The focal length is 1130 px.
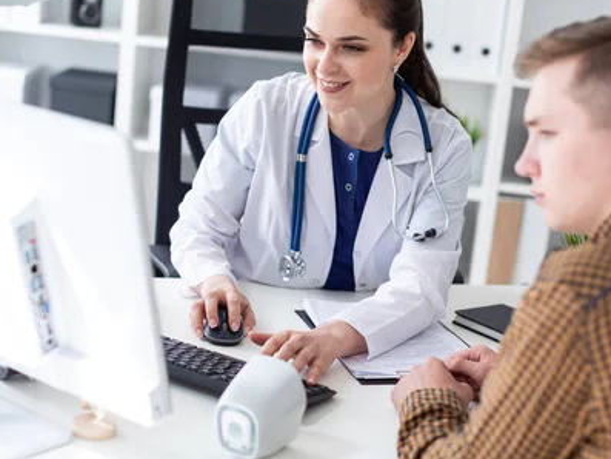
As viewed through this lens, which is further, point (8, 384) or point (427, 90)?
point (427, 90)

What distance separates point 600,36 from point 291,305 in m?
0.85

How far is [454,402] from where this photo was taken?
127 centimetres

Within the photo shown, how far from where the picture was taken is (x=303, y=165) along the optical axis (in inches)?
78.5

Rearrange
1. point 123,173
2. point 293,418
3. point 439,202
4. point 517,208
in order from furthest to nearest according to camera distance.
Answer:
point 517,208
point 439,202
point 293,418
point 123,173

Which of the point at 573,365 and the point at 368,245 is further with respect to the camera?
the point at 368,245

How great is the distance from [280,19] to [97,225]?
4.39 ft

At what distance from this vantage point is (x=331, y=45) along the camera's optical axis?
192cm

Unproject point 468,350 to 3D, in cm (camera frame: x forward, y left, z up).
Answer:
(155, -22, -16)

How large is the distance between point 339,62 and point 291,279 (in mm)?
381

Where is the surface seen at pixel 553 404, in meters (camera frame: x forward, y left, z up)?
(1.04, -0.23, -0.16)

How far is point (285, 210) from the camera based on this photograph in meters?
2.01

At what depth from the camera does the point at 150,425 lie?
1.12m

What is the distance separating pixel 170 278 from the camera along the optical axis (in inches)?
76.8

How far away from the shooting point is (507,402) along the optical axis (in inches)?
41.9

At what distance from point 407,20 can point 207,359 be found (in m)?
0.80

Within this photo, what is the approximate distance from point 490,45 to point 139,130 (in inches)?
44.0

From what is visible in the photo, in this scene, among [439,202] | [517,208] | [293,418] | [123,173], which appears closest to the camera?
[123,173]

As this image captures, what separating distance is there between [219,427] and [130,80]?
2.31 m

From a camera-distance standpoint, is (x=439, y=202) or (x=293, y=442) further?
(x=439, y=202)

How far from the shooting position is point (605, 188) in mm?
1119

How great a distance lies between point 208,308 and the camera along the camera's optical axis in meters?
1.65

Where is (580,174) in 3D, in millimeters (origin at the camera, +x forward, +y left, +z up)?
(1121, -272, 54)
